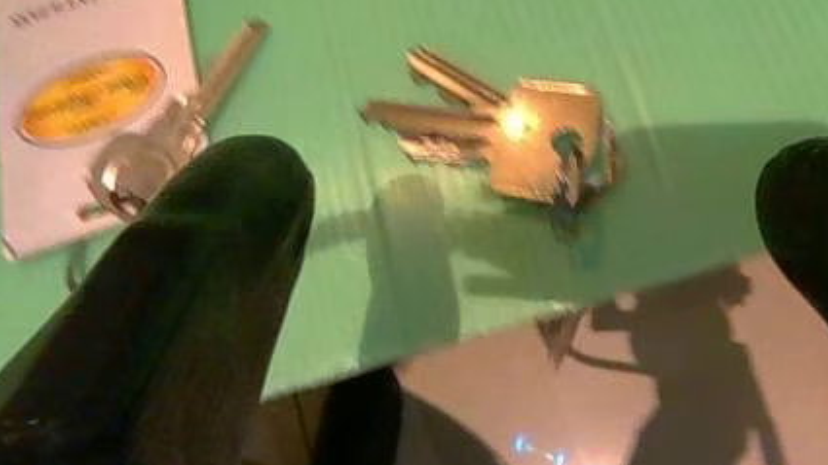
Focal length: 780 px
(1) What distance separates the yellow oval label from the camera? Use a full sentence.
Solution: The yellow oval label has a depth from the camera of 19.3 cm.
